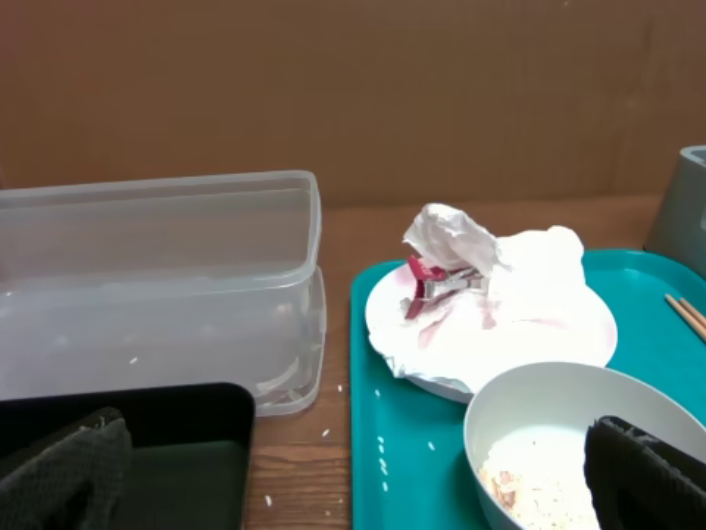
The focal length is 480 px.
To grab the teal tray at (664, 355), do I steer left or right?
right
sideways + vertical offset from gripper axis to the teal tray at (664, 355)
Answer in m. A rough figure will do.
right: 0.23 metres; down: 0.14 metres
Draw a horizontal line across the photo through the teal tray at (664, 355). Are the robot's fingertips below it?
yes
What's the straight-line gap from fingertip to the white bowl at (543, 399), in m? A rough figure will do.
approx. 0.22 metres
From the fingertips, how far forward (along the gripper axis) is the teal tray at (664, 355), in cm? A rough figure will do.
approx. 22 centimetres
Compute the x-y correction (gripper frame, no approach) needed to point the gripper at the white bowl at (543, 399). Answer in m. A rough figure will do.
right: 0.11 metres; down: 0.12 metres
